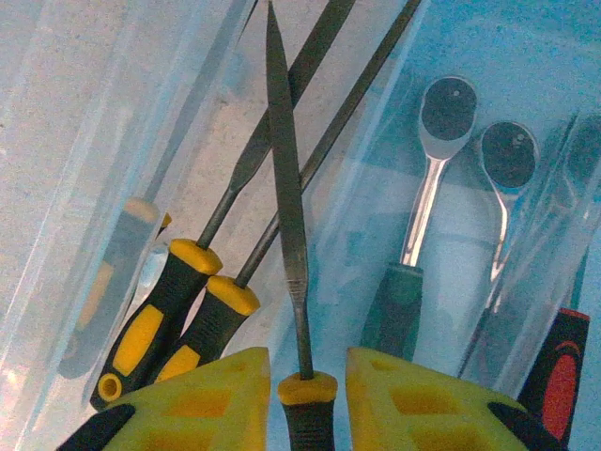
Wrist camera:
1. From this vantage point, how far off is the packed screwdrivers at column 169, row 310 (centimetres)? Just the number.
11.3
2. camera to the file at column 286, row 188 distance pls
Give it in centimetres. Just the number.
9.3
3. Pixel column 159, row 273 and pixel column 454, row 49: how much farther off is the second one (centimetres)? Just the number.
5.3
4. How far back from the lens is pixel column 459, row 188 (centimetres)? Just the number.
16.8
